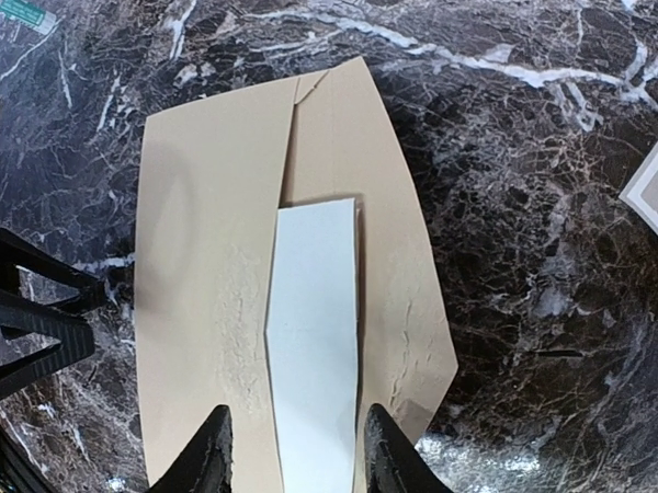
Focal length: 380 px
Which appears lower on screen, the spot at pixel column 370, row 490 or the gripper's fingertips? the spot at pixel column 370, row 490
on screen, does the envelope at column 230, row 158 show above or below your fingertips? above
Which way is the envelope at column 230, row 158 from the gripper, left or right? left
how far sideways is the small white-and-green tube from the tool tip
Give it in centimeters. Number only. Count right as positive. -27.3
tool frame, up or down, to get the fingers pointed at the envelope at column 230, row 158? up
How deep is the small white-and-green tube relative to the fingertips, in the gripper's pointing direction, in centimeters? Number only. 24.1
